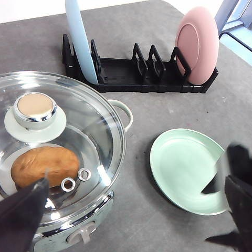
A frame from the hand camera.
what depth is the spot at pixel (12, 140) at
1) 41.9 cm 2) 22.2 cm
1
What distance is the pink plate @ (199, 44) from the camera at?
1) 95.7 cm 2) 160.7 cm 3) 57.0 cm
3
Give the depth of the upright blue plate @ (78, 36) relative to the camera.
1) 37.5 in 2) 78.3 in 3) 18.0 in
3
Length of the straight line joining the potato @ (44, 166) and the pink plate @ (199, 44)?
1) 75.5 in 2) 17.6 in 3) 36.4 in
2
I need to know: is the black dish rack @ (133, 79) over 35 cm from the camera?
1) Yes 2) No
1
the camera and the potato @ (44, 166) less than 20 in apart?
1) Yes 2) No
1
